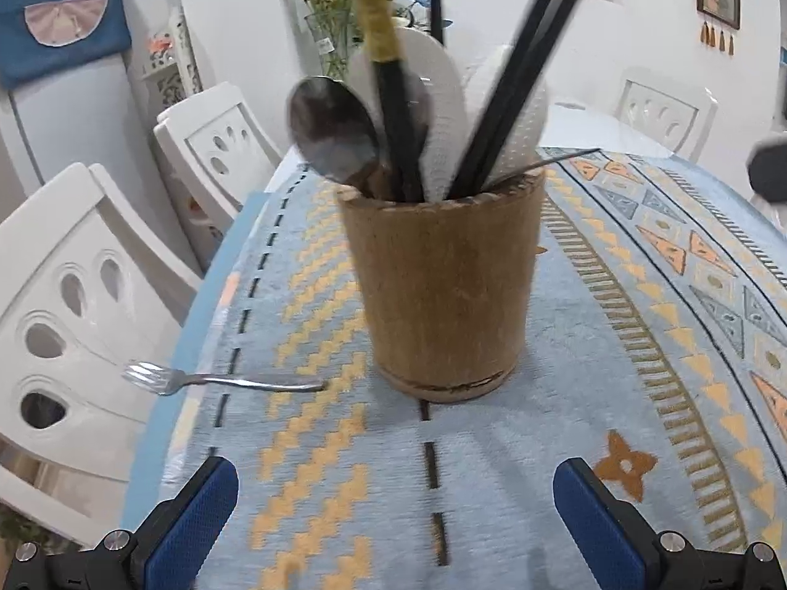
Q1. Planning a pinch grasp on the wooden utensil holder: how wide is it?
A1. 0.082 m.

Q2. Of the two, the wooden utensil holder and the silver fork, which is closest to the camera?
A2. The wooden utensil holder.

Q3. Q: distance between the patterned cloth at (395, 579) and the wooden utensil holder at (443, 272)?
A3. 0.136 m.

